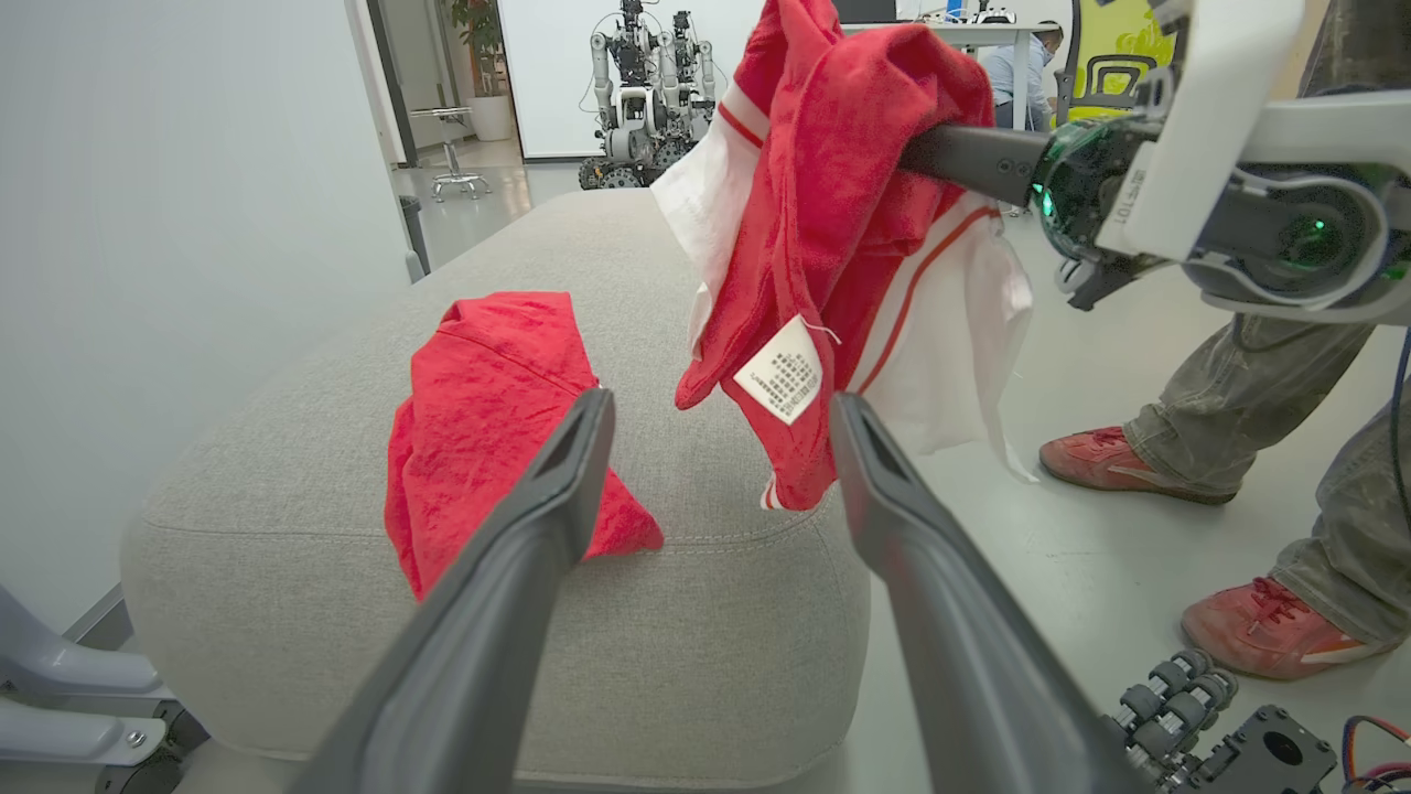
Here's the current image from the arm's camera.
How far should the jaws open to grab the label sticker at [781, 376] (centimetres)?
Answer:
About 2.5 centimetres.
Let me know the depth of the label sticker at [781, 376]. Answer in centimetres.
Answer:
About 17.0 centimetres.
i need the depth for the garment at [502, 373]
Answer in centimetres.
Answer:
About 31.7 centimetres.
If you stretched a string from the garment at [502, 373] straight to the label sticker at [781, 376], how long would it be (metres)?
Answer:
About 0.206 metres.
